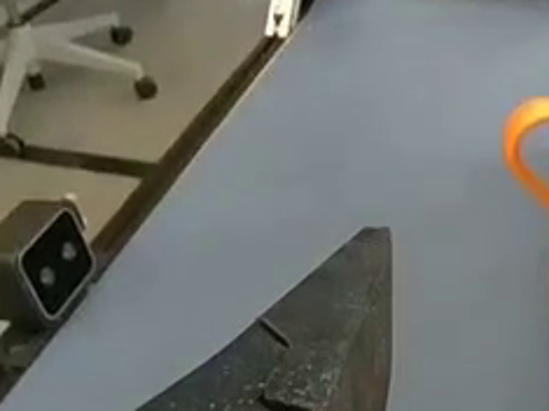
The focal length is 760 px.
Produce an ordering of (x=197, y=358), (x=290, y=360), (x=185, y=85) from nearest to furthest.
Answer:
(x=290, y=360)
(x=197, y=358)
(x=185, y=85)

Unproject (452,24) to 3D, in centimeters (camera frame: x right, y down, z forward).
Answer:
(15.2, -15.5, 62.0)

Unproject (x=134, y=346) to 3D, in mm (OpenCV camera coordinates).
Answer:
(-64, 66, 385)

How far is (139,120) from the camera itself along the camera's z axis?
1845mm

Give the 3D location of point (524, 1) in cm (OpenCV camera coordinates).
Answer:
(22.5, -18.4, 64.0)

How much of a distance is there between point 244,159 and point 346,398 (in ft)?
1.439

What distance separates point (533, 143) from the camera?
1.535 ft

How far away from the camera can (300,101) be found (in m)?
0.553

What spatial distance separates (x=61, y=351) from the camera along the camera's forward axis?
0.393 metres

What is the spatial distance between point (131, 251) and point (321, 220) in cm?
10.6

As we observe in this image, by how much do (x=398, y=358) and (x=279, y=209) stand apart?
13.7cm

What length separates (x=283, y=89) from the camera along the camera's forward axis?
22.55 inches

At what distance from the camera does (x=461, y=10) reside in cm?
63.9

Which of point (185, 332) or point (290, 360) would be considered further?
point (185, 332)

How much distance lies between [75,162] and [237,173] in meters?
1.344

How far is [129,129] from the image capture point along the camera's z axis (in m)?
1.823

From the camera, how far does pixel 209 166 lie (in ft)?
1.649

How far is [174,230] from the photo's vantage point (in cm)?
45.4

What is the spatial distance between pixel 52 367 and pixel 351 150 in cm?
21.7

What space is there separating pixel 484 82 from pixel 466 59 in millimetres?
41

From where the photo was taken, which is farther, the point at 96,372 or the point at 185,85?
the point at 185,85

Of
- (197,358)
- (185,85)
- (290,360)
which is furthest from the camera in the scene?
(185,85)
